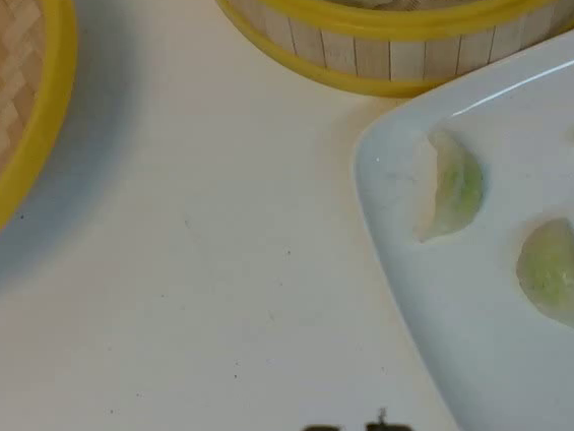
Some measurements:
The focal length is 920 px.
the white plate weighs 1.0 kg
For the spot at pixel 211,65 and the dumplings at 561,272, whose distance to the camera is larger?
spot at pixel 211,65
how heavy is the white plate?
the white plate weighs 1.0 kg.
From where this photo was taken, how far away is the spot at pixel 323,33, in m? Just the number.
0.47
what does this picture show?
a white table seen from above, with parts of two yellow-rimmed woven baskets or steamers and a white plate holding a couple of pale green dumpling-like pieces.
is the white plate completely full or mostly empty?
mostly empty
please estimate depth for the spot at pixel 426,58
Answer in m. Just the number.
0.47
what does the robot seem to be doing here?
it looks like it's moving dumpling-like pieces between the plate and a steamer basket.
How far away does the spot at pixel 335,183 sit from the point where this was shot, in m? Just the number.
0.50
